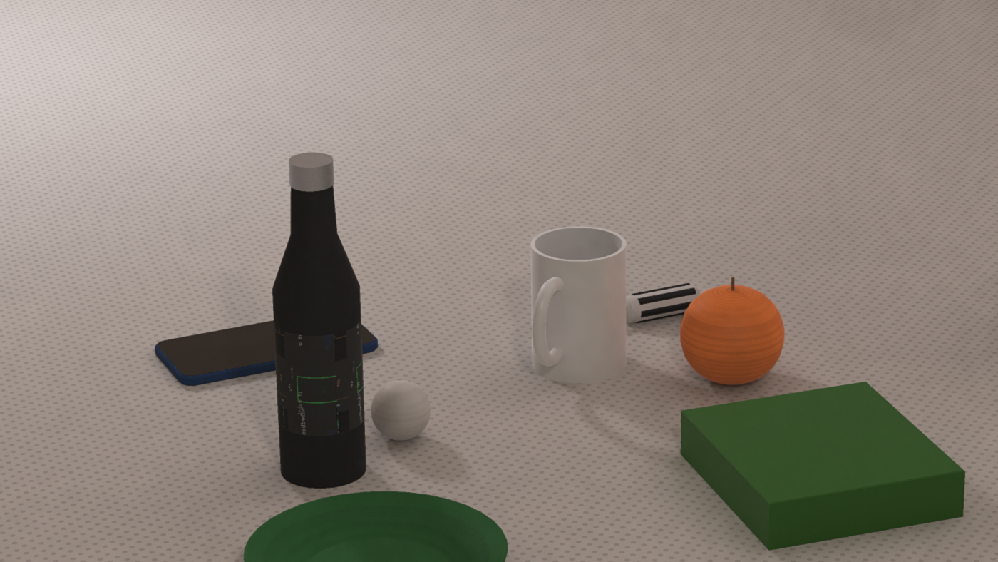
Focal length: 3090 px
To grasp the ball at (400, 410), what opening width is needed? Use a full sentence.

Side to side, the width of the ball at (400, 410) is about 0.04 metres.

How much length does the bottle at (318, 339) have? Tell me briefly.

End to end, the bottle at (318, 339) spans about 0.24 metres.

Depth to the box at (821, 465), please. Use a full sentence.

The camera's distance to the box at (821, 465) comes out to 2.08 metres.

